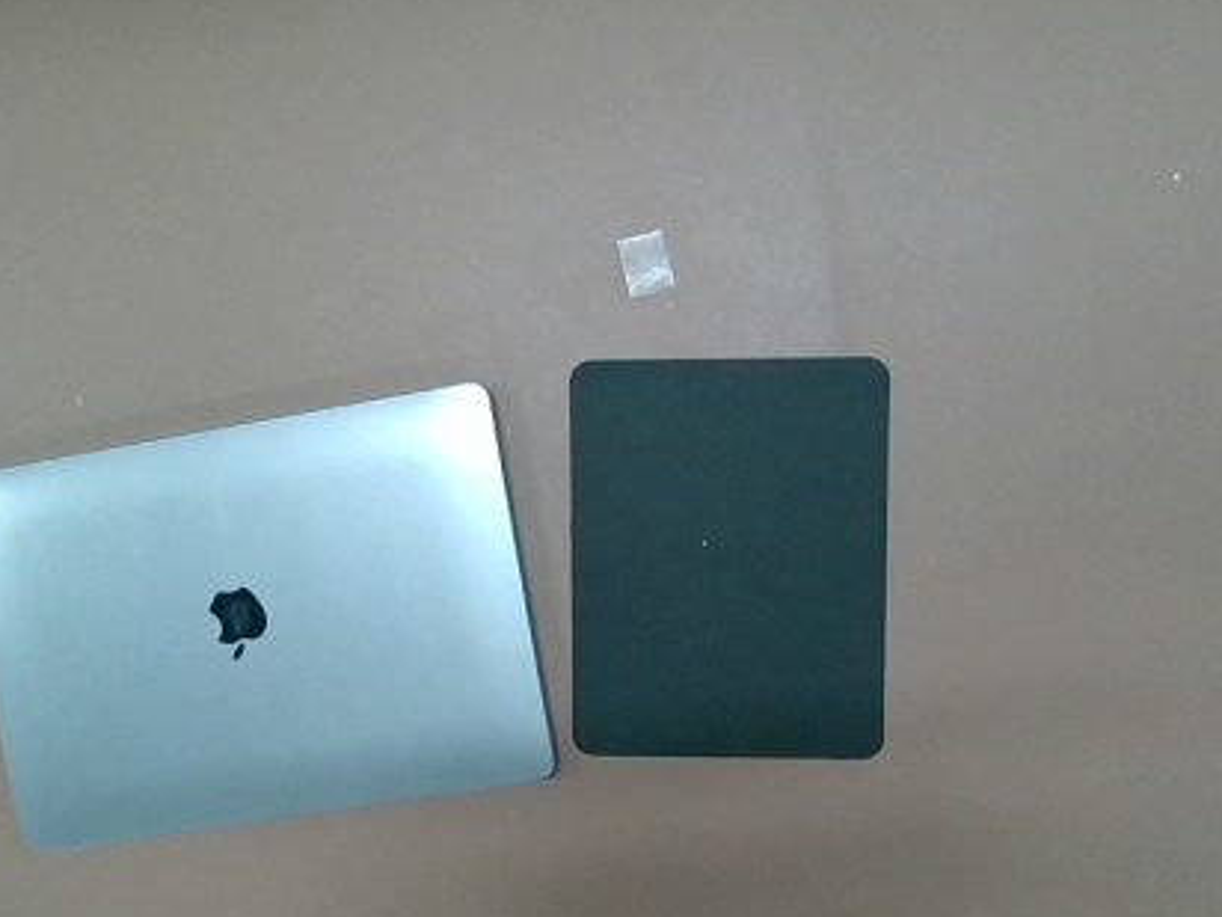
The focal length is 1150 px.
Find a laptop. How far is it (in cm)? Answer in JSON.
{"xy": [262, 621], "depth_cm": 60.8}
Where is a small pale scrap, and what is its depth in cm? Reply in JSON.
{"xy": [645, 253], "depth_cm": 58.5}
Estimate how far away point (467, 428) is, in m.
0.591
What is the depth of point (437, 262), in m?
0.595
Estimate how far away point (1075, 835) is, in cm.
59.5
